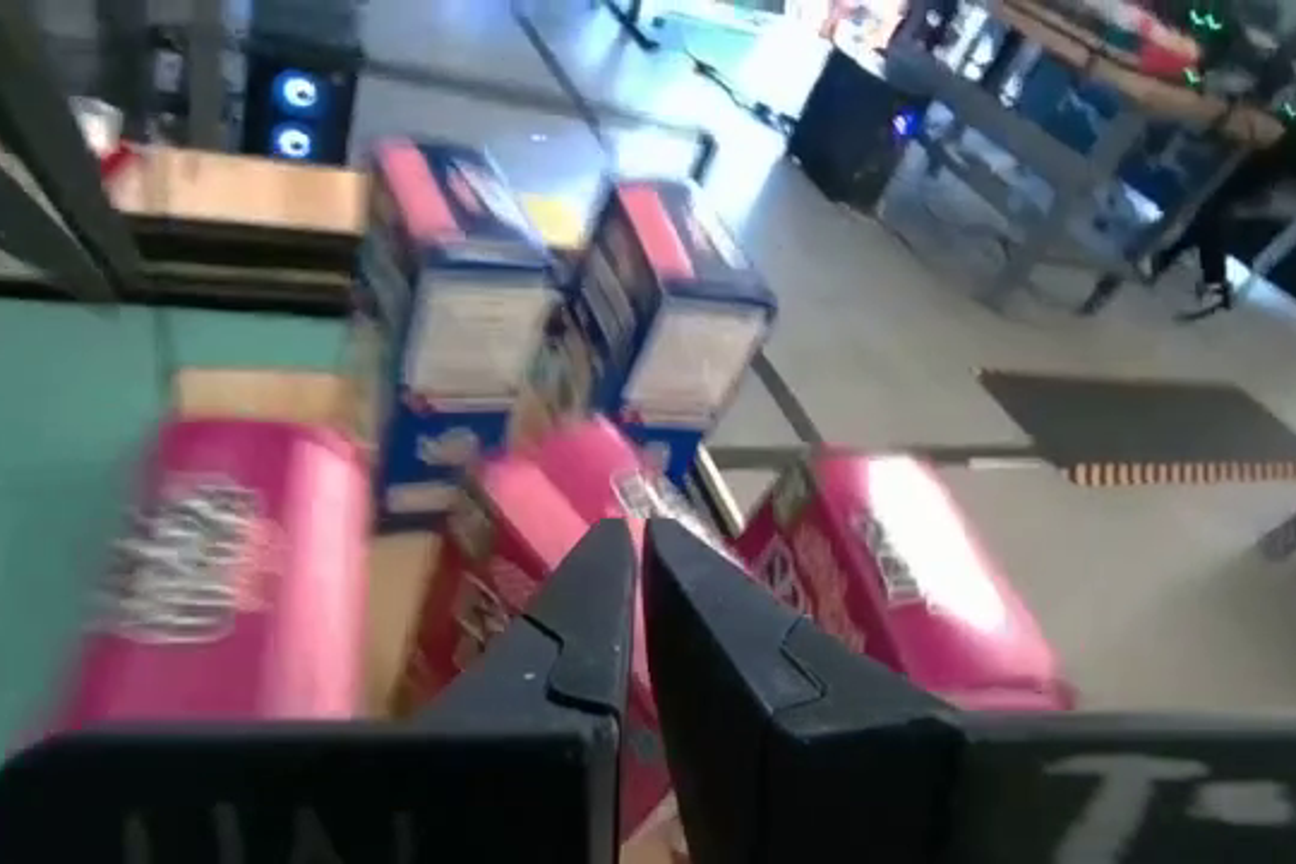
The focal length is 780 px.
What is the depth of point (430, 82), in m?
2.808
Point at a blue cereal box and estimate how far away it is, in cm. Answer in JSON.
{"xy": [454, 274], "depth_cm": 21.2}
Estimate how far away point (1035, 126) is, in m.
2.839
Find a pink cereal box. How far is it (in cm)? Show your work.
Pixel: (226, 634)
Opposite edges: (111, 572), (363, 584)
Size in pixels = sqrt((363 - 111)^2 + (584 - 572)^2) = 252 px
Actual size: about 3.8 cm
Distance from the camera = focal length * actual size / size in pixels = 780 * 3.8 / 252 = 11.8 cm
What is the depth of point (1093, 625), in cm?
176.1
